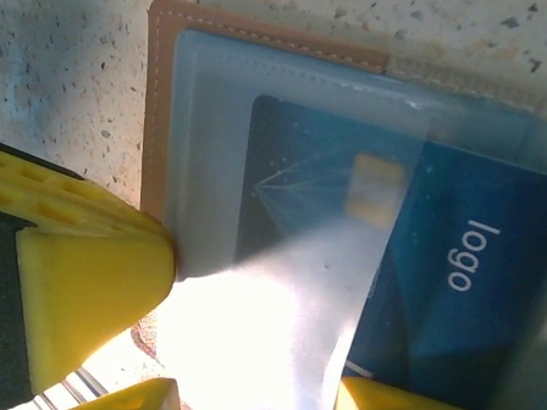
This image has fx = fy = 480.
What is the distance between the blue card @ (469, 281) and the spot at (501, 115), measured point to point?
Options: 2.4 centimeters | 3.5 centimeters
2.4 centimeters
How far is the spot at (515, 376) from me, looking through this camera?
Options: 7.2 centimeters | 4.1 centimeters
7.2 centimeters
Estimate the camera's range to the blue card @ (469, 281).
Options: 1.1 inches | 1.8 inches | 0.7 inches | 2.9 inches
2.9 inches
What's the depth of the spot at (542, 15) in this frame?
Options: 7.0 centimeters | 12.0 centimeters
7.0 centimeters
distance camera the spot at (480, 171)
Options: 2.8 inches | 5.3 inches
2.8 inches
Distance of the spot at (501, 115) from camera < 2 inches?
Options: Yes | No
No
